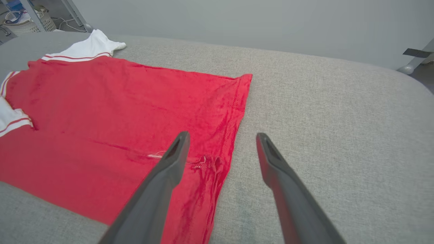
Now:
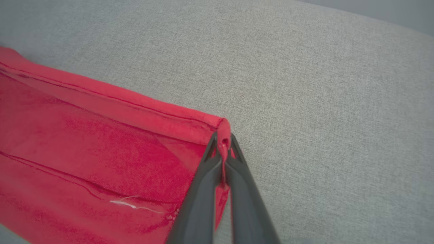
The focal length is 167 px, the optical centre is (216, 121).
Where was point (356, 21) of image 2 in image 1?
[324, 62]
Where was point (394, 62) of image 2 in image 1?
[359, 90]
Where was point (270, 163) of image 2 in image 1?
hidden
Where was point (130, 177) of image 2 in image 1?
hidden
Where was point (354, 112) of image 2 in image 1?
[334, 131]
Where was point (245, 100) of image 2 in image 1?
[243, 127]
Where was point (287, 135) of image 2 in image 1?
[281, 153]
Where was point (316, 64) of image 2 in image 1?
[297, 96]
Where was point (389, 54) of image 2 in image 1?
[354, 84]
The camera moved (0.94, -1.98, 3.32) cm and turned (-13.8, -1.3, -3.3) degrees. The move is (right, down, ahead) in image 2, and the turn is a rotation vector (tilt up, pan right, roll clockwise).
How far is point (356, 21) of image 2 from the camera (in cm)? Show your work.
Same point in image 1: (324, 62)
Lens distortion: too large to triangulate
Estimated depth ≈ 23.5 cm
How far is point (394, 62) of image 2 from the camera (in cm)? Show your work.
Same point in image 1: (359, 90)
Lens distortion: too large to triangulate
Estimated depth ≈ 20.3 cm
